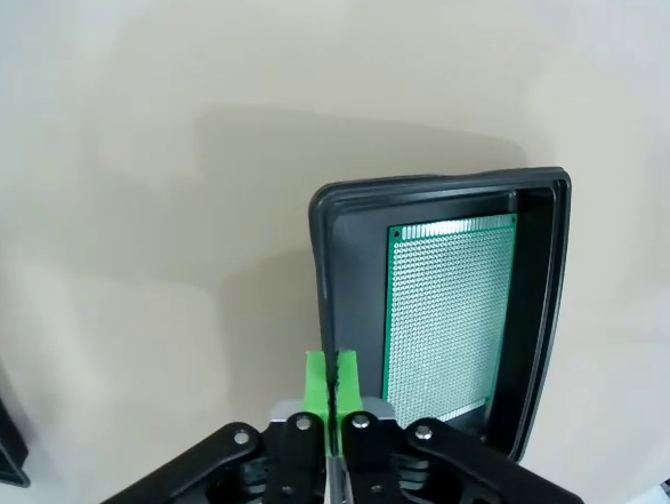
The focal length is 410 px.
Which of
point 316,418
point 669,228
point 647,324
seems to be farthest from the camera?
point 647,324

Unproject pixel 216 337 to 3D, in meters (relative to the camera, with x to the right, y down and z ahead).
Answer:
(-0.062, 0.045, 0.207)

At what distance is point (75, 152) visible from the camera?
6.78 inches

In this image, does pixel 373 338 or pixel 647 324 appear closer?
pixel 373 338

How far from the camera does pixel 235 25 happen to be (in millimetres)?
165

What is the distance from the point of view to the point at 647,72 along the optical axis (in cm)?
18.9

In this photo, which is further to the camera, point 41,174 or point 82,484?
point 82,484

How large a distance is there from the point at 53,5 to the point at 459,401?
30.3cm

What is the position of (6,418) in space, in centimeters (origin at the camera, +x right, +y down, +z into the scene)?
(-22.9, 11.7, 20.4)

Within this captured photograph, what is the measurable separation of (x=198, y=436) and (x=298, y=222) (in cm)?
14.5

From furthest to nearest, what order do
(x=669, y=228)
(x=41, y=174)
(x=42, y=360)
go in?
(x=669, y=228) > (x=42, y=360) > (x=41, y=174)

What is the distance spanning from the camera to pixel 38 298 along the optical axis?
190 mm

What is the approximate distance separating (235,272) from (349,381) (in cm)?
9.3

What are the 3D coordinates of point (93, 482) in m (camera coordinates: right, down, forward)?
(-0.176, 0.169, 0.231)

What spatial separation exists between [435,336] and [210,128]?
14.3cm

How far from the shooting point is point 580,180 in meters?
0.20

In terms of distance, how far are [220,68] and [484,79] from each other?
127mm

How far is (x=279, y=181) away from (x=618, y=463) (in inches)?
15.38

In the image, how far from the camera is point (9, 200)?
0.568ft

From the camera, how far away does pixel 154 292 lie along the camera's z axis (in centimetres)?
19.7

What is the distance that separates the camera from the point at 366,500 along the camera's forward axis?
0.08 meters

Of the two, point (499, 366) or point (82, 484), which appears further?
point (82, 484)

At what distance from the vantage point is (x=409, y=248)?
169 mm
